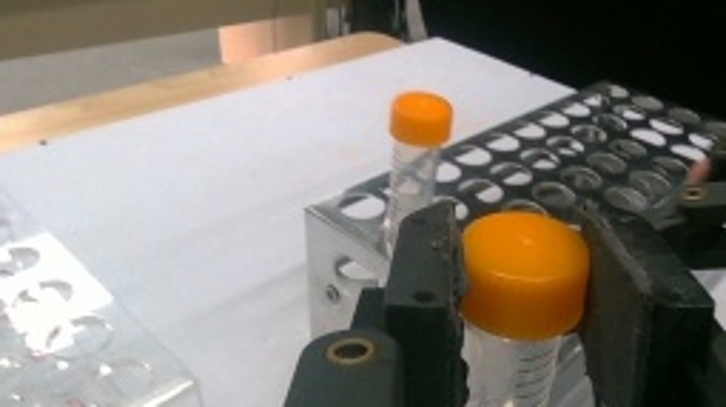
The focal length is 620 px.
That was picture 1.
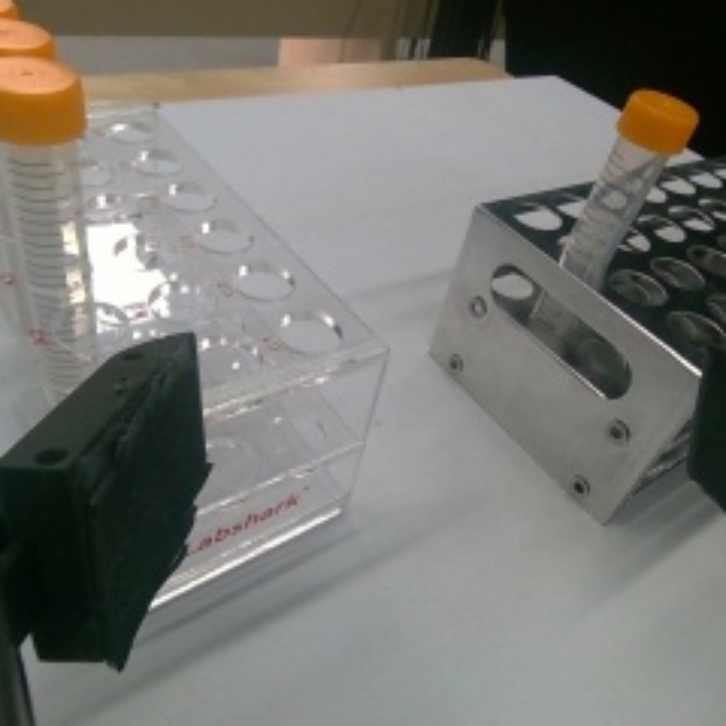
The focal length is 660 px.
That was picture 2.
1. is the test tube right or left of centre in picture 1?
right
